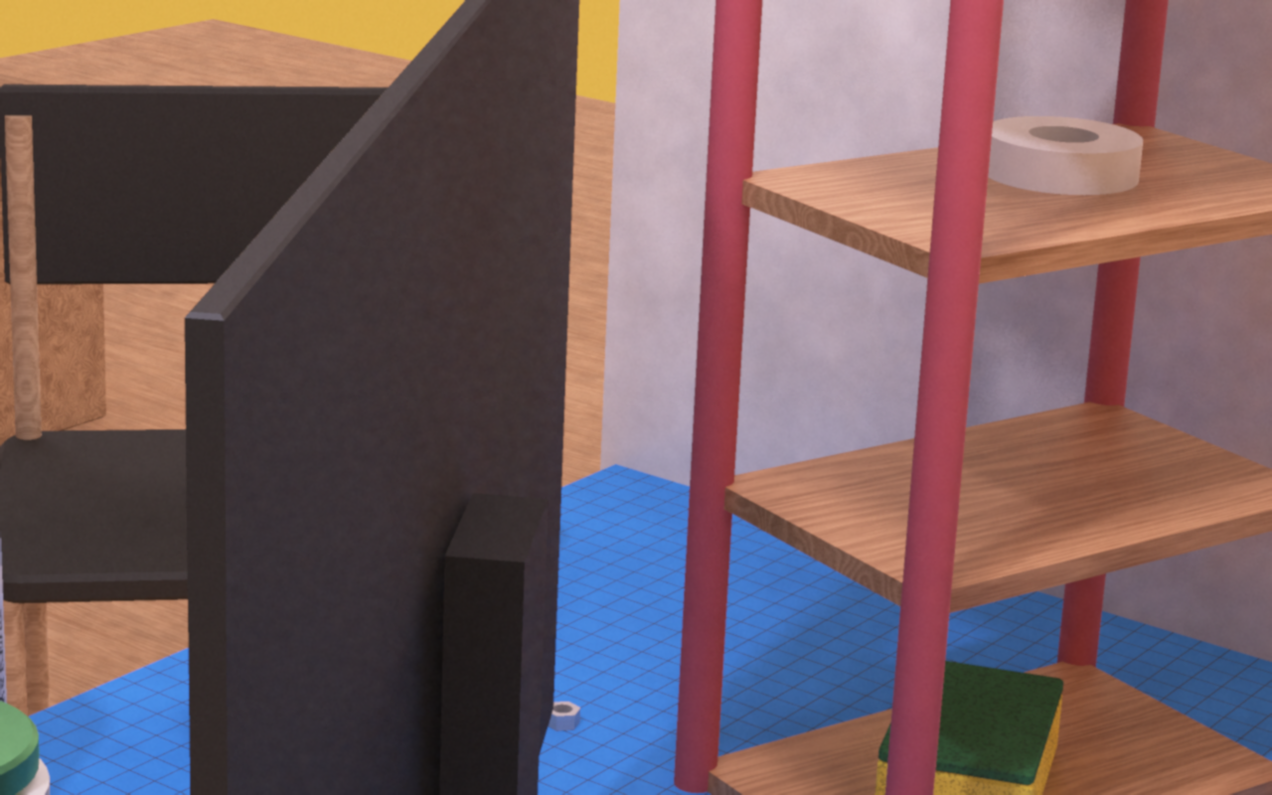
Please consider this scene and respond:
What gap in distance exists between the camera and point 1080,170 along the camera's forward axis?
1.19 metres

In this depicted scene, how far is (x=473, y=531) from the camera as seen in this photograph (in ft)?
2.80

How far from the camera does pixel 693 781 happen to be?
4.241ft

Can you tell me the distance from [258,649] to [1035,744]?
0.73m

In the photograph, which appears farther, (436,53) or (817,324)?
(817,324)

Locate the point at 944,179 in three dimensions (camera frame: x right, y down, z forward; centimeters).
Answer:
(12.2, -8.6, 106.8)

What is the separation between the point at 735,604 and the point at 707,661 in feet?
0.79

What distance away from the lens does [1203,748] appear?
1.34m

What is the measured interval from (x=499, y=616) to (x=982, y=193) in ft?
1.08

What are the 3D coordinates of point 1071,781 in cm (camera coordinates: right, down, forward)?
(21.0, 18.5, 129.9)

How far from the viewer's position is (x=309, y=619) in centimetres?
63.7

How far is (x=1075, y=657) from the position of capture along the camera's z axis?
1.43 m

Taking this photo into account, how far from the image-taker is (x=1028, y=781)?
1.22 m

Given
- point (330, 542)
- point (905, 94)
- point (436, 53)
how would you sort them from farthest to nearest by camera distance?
point (905, 94) → point (436, 53) → point (330, 542)

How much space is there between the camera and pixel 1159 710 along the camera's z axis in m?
1.38

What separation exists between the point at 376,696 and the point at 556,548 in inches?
17.09

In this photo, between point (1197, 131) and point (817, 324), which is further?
point (817, 324)
